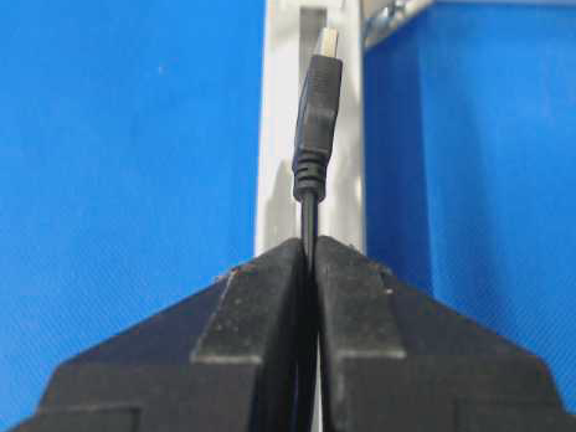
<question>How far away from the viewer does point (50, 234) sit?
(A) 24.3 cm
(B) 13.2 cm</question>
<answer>A</answer>
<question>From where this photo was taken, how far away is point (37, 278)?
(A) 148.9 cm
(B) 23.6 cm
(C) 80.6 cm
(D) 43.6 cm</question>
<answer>B</answer>
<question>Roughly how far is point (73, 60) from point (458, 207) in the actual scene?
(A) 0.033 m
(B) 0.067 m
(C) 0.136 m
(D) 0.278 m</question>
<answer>C</answer>
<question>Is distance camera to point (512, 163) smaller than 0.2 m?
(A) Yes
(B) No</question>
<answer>B</answer>
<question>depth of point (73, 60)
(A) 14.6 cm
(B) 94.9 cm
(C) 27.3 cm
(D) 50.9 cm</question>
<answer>C</answer>
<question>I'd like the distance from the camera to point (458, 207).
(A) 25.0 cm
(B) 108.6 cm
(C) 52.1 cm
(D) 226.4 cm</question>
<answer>A</answer>
